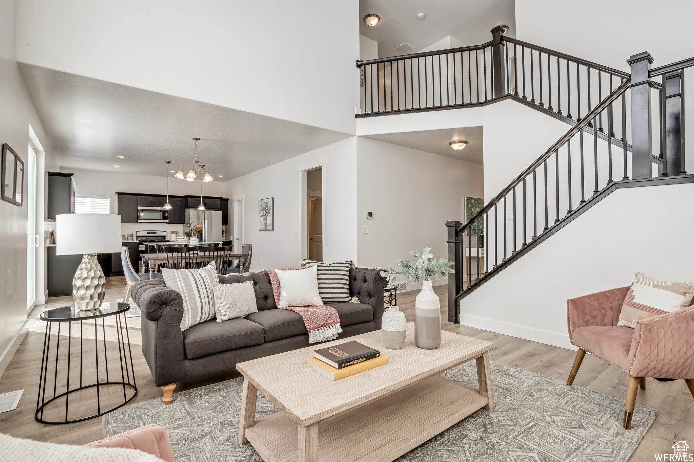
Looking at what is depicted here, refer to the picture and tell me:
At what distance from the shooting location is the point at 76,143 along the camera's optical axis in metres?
6.07

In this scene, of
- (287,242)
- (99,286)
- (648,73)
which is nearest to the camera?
(99,286)

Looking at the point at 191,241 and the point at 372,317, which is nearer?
the point at 372,317

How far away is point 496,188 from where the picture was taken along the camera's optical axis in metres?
4.73

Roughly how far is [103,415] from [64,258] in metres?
5.08

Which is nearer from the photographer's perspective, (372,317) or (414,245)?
(372,317)

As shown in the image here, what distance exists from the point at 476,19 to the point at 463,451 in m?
7.13

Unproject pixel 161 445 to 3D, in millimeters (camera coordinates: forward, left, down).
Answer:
(1006, 538, 623)

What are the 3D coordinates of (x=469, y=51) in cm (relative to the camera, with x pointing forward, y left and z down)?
(502, -177, -261)

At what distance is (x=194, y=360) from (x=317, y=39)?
15.2ft

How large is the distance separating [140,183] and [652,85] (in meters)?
10.3

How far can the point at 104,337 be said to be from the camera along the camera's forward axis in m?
3.54

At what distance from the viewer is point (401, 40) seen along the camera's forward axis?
7.23 m

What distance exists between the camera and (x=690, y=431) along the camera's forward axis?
1.93 m

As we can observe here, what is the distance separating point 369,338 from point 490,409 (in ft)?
2.77

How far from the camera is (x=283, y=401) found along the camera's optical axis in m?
1.46

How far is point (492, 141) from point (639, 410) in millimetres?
3540

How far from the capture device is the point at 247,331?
8.39ft

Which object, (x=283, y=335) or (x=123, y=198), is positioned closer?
(x=283, y=335)

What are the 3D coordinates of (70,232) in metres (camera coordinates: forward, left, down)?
(2.26, 1.80, 0.01)

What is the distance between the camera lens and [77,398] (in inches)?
92.7

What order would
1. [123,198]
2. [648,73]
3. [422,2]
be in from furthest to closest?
[123,198]
[422,2]
[648,73]

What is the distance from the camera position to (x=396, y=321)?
2.03 m
